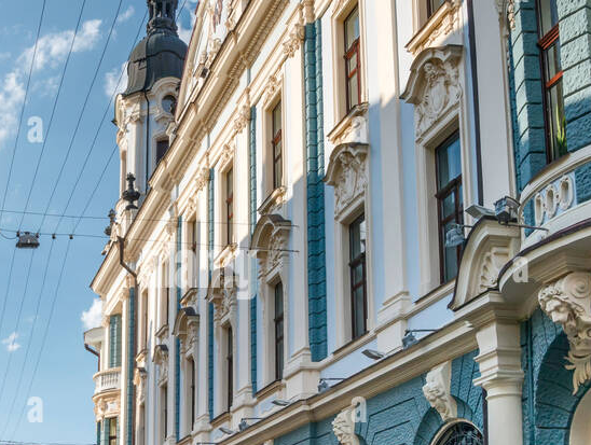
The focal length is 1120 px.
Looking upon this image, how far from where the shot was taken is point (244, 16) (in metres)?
26.5

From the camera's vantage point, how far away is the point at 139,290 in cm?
3964

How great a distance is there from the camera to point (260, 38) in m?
26.5

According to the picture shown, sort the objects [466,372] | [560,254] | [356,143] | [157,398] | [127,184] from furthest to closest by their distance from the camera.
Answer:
[127,184] → [157,398] → [356,143] → [466,372] → [560,254]

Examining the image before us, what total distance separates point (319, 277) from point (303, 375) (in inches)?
74.5

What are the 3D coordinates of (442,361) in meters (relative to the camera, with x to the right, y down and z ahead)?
(2.04, 1.95, 15.74)

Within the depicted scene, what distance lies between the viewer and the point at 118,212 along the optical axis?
43.0 meters

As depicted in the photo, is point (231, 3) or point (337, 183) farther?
point (231, 3)

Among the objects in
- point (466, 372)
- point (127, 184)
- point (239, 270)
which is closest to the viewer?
point (466, 372)

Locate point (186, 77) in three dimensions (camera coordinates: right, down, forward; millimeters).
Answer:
(-3318, -4362, 34044)

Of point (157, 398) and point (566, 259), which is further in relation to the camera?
point (157, 398)

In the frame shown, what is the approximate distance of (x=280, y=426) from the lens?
2171 cm

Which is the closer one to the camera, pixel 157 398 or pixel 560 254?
pixel 560 254

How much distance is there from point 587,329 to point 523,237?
1467mm

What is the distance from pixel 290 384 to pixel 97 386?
77.3 ft

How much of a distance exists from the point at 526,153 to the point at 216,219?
16301mm

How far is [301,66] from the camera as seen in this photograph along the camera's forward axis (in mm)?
23357

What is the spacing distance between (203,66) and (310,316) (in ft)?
38.5

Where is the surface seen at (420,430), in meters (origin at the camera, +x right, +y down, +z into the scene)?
(1.82, 3.06, 16.45)

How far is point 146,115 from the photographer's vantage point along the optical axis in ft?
138

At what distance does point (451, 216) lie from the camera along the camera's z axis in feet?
55.1

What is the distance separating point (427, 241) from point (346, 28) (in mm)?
6410

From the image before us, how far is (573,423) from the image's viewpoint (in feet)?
43.0
